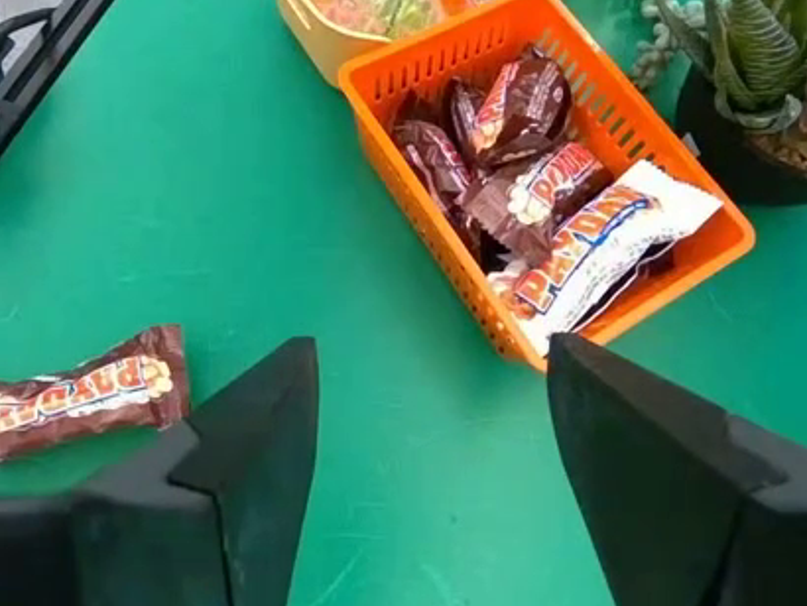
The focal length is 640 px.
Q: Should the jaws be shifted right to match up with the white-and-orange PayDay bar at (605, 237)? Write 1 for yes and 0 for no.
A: 1
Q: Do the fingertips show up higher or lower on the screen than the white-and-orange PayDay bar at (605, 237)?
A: lower
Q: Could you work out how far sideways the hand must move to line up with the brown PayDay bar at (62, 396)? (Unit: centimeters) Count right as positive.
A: -12.7
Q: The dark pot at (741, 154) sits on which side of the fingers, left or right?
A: right
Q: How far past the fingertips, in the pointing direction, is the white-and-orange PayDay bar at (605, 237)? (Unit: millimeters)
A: 148
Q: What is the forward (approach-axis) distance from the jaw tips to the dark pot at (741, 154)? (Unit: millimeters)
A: 188
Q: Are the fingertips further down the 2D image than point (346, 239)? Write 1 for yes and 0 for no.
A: 1
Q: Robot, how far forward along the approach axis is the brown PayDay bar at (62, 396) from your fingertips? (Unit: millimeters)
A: 111
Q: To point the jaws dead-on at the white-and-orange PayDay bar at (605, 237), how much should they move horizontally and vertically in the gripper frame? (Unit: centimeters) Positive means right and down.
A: [8.4, 2.4]
